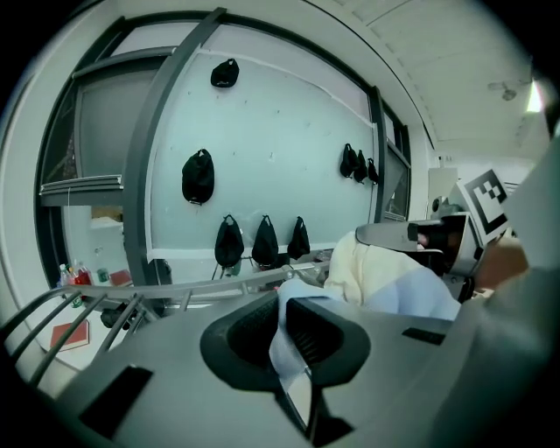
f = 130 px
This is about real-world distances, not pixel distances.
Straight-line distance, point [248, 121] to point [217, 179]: thirty-six centimetres.
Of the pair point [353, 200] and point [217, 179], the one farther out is point [353, 200].
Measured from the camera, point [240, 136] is fifty-eight centimetres away.
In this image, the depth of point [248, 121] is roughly fifty-eight centimetres.
